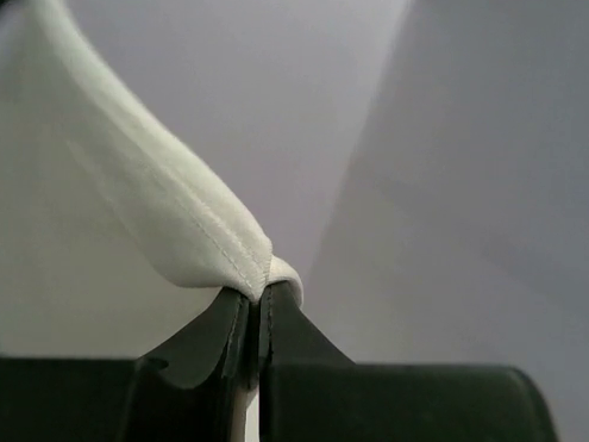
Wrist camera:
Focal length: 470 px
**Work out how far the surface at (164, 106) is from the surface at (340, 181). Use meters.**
0.472

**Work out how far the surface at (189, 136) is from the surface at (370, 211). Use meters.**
0.433

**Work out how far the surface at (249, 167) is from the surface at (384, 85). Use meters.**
0.357

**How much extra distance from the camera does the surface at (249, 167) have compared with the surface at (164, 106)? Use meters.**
0.147

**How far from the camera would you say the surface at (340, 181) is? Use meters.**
1.148

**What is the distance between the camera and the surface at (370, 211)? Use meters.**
1.064

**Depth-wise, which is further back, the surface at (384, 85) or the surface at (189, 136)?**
surface at (384, 85)

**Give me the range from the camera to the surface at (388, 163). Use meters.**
1.031

